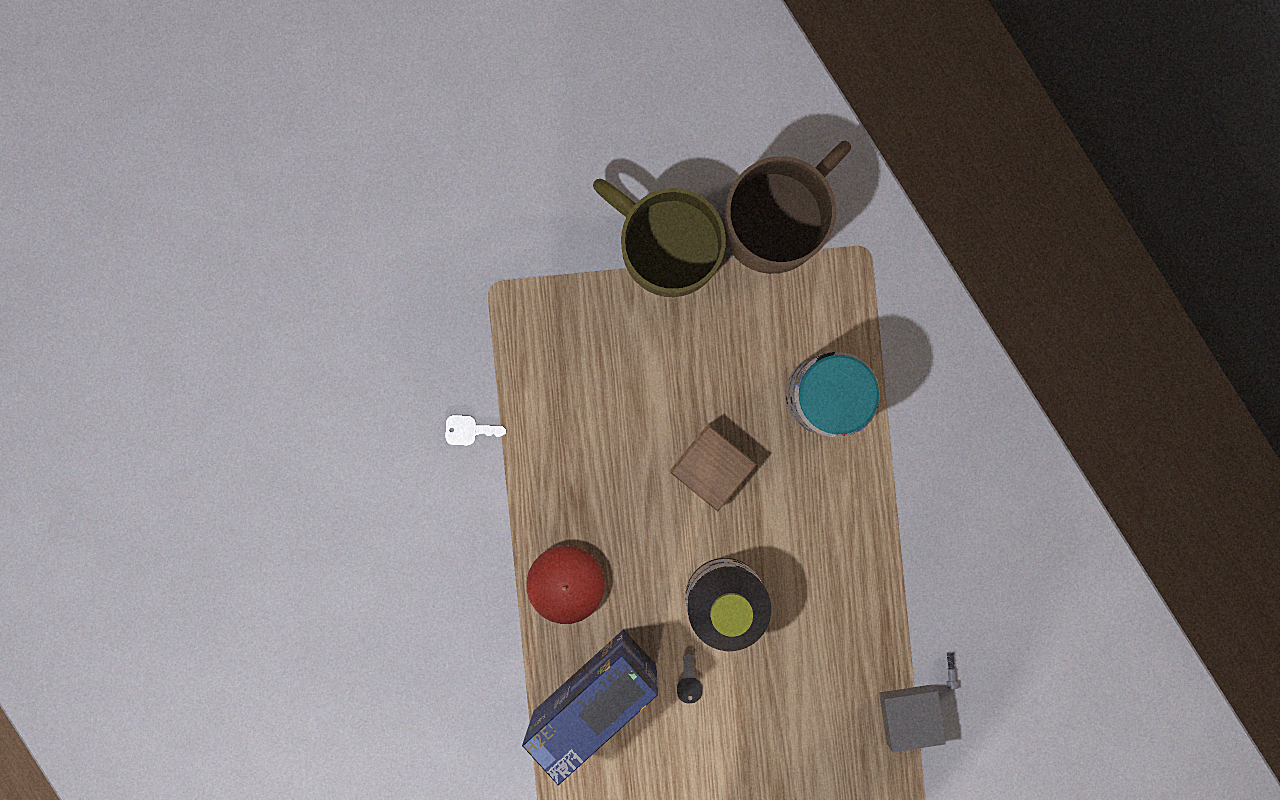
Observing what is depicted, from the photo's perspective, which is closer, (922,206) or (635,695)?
(635,695)

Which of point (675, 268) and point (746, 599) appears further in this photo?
point (675, 268)

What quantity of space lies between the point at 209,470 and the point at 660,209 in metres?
0.403

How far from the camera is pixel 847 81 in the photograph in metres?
2.448

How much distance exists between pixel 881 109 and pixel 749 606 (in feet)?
2.985

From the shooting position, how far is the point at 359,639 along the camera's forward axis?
1.825 meters

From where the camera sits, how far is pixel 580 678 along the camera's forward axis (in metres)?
1.742

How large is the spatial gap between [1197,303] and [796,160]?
811 millimetres

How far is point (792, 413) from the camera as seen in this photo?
178.9 centimetres

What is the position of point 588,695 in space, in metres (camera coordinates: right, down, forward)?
(-0.036, 0.206, 1.644)

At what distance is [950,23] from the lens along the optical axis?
2448mm

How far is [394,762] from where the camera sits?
1825mm

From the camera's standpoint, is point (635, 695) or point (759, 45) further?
point (759, 45)

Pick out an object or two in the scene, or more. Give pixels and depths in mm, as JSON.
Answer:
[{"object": "cube", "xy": [912, 718], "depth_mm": 1784}, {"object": "key", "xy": [468, 430], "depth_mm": 1820}]

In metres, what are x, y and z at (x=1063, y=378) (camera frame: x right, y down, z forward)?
(0.440, -0.022, 2.449)

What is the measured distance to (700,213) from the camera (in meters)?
1.819

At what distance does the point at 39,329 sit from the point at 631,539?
48.6 cm

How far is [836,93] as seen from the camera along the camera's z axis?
1823mm
